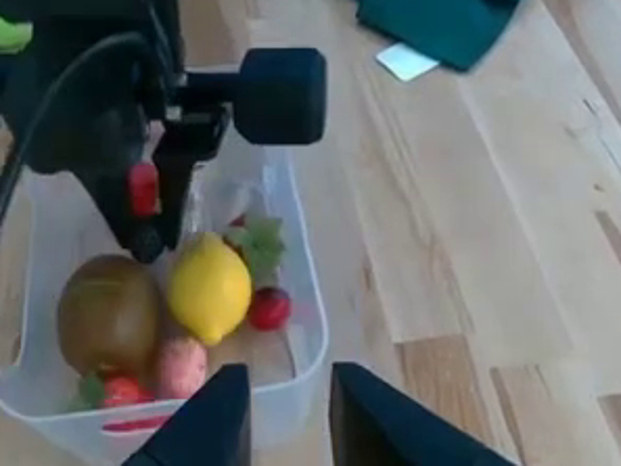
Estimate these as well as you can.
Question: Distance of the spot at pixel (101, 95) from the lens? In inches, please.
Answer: around 8.9 in

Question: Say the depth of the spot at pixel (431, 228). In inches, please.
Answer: around 16.5 in

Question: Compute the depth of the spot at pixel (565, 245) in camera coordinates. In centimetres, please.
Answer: around 41.2 cm

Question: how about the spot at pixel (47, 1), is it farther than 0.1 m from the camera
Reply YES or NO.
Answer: YES

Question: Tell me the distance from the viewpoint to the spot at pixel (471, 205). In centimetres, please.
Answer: around 43.0 cm

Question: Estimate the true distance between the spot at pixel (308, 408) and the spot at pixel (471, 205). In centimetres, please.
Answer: around 17.2 cm

